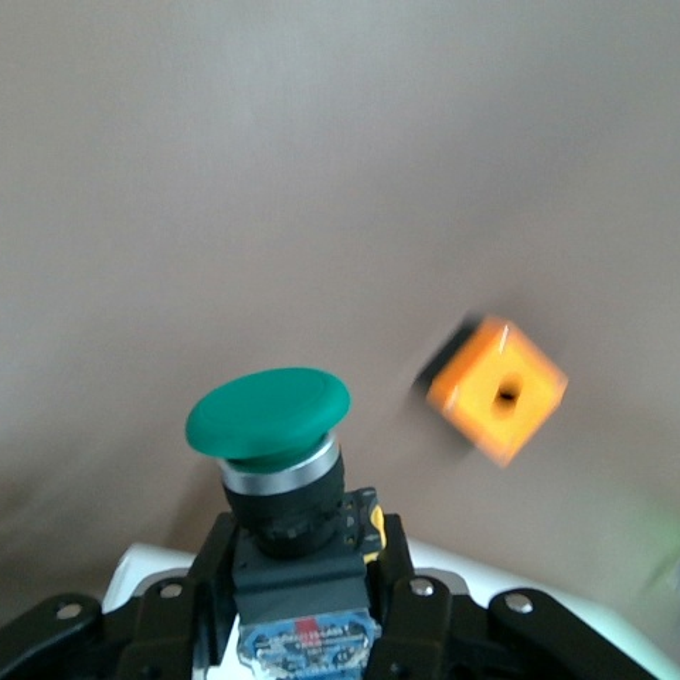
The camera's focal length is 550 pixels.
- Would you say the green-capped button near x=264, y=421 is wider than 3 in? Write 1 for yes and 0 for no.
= 0
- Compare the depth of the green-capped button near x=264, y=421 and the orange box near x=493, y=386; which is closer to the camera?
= green-capped button
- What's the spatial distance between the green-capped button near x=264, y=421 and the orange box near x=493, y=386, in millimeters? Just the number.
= 321
